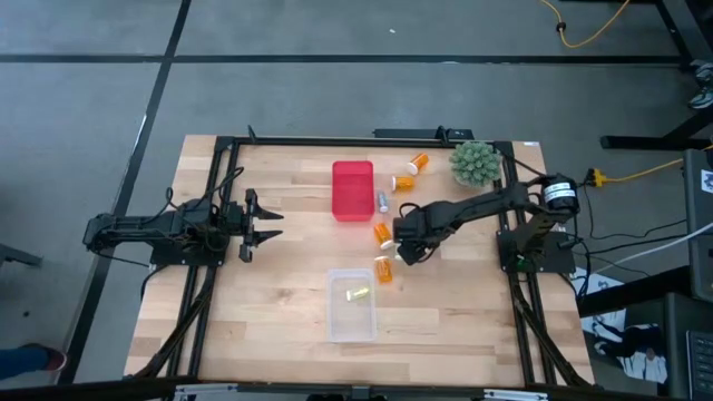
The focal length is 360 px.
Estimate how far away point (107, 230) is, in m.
0.861
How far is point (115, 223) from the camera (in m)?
0.868
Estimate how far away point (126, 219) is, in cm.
87.3
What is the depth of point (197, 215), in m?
0.794
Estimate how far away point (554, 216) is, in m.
0.693
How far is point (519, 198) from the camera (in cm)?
68.9
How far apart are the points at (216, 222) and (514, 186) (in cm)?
67.9
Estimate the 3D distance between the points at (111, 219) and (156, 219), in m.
0.109
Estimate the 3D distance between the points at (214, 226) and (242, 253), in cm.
10.2
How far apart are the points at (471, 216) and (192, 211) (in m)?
0.620
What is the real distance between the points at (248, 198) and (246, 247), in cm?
12.6
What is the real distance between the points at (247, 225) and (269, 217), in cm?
5.8
